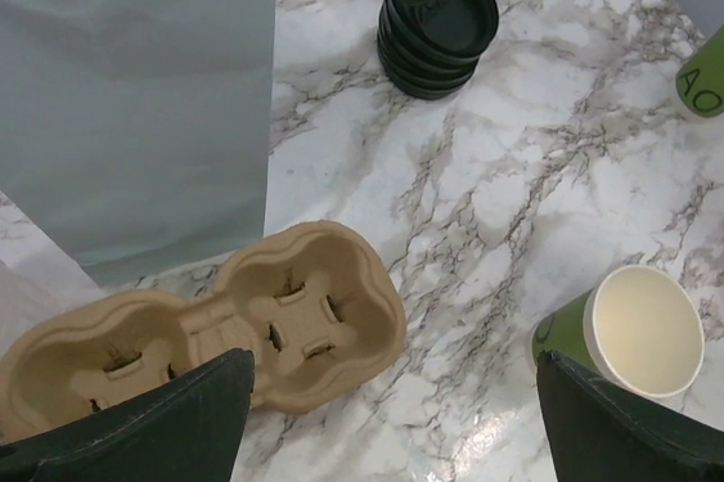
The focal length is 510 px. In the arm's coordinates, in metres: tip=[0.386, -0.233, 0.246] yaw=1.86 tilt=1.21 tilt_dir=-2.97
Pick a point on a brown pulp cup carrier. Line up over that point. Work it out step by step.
Brown pulp cup carrier: at (304, 297)
Spot straight below the gripper: (308, 419)
Error right in the picture ≈ -0.011 m
Error up in the picture ≈ 0.078 m
Picture right, in the arm's axes = (cos(yaw), sin(yaw)) = (cos(1.86), sin(1.86)) = (-0.285, 0.958)
Picture up, in the arm's axes = (-sin(yaw), cos(yaw)) = (-0.958, -0.285)
Move = error right × picture right + error up × picture up = -0.011 × (-0.285, 0.958) + 0.078 × (-0.958, -0.285) = (-0.072, -0.033) m
New position = tip + move = (0.386, -0.233) + (-0.072, -0.033) = (0.314, -0.266) m
Distance to move = √((-0.072)² + (-0.033)²) = 0.079 m
Lined up before moving (within 0.02 m)? 0.079 ≥ 0.02, so no
